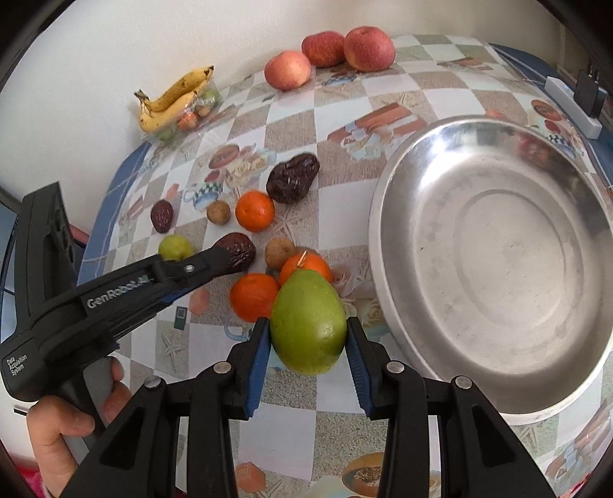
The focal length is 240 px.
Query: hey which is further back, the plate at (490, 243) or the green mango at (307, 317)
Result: the plate
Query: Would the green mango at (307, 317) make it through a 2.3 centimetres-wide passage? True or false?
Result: false
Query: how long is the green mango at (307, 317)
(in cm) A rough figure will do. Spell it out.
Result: five centimetres
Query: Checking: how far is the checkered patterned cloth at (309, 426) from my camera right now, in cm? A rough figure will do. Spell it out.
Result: fourteen centimetres
